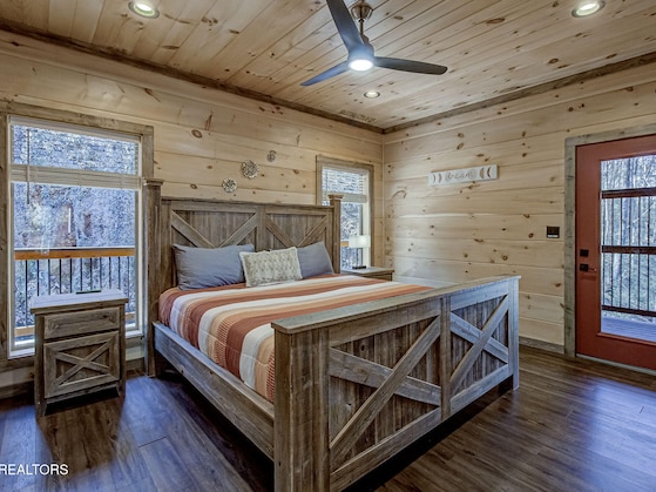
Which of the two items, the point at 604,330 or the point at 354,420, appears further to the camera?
the point at 604,330

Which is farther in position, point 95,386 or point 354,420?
point 95,386

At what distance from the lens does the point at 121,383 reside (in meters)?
2.86

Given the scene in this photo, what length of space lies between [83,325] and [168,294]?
0.64 m

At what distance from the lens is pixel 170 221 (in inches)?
134

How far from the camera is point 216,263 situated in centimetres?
336

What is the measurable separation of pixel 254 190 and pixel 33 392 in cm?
258

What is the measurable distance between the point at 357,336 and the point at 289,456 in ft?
1.83

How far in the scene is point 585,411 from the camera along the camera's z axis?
250 cm

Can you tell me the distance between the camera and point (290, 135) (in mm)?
4420

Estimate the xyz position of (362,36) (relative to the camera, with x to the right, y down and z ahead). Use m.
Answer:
(0.22, -1.35, 2.35)

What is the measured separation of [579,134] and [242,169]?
11.2ft

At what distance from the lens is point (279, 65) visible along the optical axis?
3394 mm

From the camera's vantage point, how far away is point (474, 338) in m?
2.42

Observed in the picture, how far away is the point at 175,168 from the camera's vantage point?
3.60m

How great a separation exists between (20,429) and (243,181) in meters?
2.70

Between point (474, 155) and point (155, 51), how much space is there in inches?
137

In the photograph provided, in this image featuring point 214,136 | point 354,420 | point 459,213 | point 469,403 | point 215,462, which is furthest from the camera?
point 459,213

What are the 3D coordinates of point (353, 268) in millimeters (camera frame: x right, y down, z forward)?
(349, 297, 4889)

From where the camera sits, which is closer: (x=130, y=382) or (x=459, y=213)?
(x=130, y=382)

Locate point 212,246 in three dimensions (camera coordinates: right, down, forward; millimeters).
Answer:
(-1129, -1, 3654)

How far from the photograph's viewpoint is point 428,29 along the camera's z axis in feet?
9.04

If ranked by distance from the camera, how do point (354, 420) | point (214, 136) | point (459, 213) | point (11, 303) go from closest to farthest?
1. point (354, 420)
2. point (11, 303)
3. point (214, 136)
4. point (459, 213)
